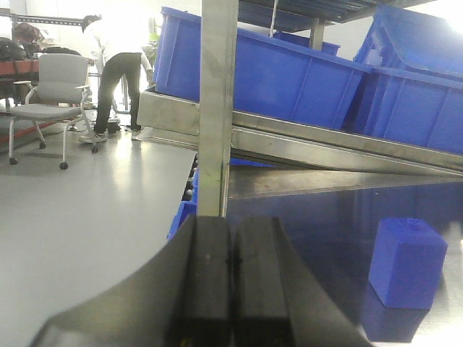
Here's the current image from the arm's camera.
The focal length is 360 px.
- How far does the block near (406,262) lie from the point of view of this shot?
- 0.31 m
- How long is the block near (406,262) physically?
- 0.08 m
